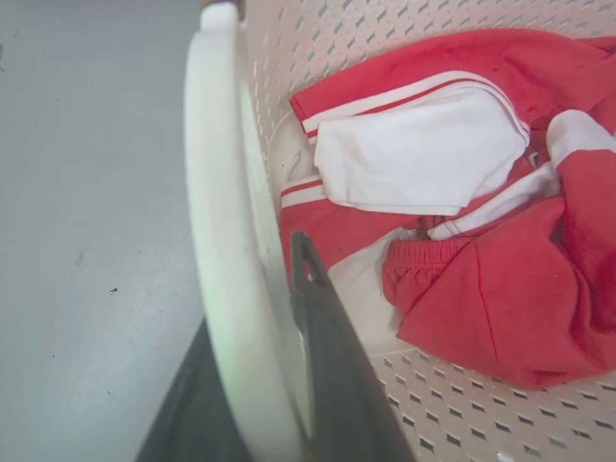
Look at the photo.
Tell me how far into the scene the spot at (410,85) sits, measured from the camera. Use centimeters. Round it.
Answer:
21
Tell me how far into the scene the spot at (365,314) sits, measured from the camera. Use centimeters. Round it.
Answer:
24
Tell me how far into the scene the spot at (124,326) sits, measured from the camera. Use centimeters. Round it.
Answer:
22
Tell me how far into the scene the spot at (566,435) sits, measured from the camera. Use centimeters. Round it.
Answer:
15
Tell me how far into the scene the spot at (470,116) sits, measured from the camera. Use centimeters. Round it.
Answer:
21
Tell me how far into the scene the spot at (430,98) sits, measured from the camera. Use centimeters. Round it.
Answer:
21
